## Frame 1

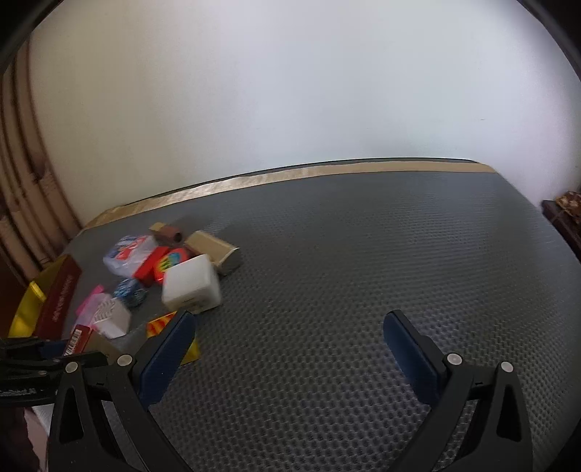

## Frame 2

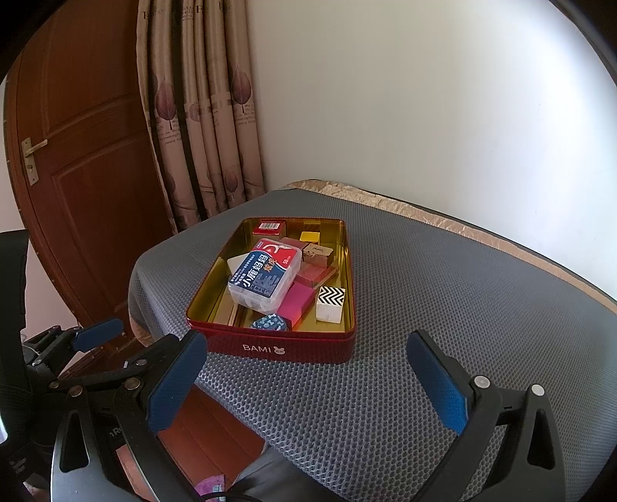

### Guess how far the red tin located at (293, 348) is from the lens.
The distance from the camera to the red tin located at (293, 348) is 219 mm.

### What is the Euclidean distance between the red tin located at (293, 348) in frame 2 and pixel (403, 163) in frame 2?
The actual distance between the red tin located at (293, 348) in frame 2 and pixel (403, 163) in frame 2 is close to 542 mm.

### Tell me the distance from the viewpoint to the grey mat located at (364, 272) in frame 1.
The grey mat located at (364, 272) in frame 1 sits 202 mm from the camera.

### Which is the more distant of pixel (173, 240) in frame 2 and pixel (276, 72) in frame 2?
Measured from the camera, the farther of pixel (173, 240) in frame 2 and pixel (276, 72) in frame 2 is pixel (276, 72) in frame 2.

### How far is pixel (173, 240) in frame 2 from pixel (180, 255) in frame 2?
The estimated distance from pixel (180, 255) in frame 2 to pixel (173, 240) in frame 2 is 82 mm.

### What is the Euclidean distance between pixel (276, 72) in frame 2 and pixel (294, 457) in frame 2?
Measured in 3D, the distance from pixel (276, 72) in frame 2 to pixel (294, 457) in frame 2 is 964 mm.

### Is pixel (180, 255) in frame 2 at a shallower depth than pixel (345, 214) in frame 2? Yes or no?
yes

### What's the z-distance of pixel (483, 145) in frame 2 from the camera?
From where the picture was taken, pixel (483, 145) in frame 2 is about 378 mm away.

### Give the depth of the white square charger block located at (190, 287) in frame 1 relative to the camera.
Measured from the camera, the white square charger block located at (190, 287) in frame 1 is 192 mm away.

